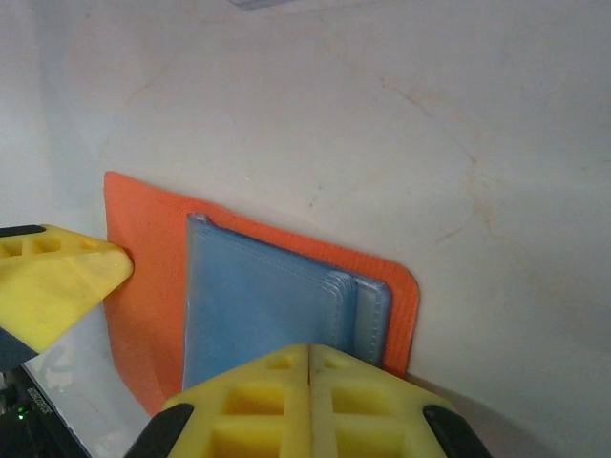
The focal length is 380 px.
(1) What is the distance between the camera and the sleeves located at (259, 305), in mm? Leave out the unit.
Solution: 105
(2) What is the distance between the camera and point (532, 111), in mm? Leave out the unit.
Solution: 63
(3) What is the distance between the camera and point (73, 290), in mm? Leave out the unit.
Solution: 157
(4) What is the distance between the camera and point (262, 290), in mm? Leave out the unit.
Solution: 103
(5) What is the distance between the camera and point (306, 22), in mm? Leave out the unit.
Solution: 88
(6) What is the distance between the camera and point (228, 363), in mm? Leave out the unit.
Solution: 118
